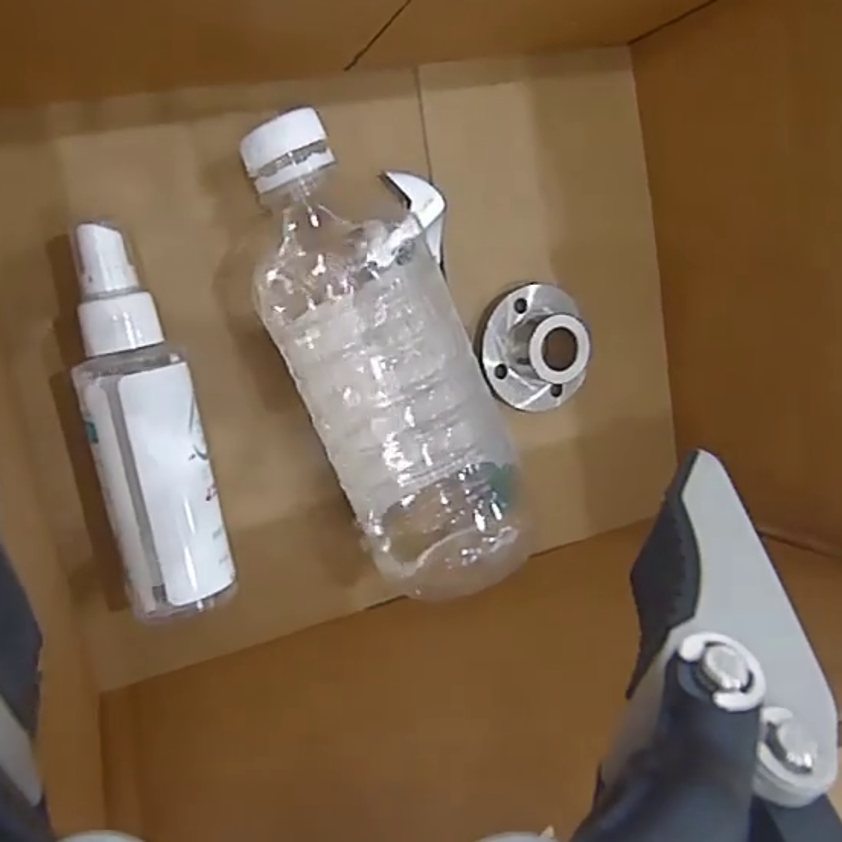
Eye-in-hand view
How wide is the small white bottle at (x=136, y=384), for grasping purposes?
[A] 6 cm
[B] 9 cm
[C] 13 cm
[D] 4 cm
[D] 4 cm
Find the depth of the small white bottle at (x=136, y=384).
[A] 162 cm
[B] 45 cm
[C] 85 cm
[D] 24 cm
[D] 24 cm
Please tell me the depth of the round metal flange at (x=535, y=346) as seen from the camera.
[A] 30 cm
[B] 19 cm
[A] 30 cm
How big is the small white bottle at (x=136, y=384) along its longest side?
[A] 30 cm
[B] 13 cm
[B] 13 cm
